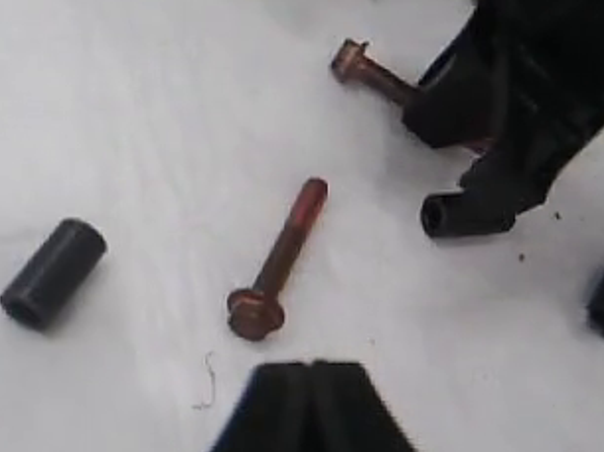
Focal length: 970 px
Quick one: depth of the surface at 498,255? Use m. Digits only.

0.390

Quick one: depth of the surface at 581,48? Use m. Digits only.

0.307

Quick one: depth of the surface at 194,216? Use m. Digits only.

0.348

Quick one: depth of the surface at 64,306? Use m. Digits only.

0.307

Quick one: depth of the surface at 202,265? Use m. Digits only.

0.339

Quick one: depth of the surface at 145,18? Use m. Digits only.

0.385

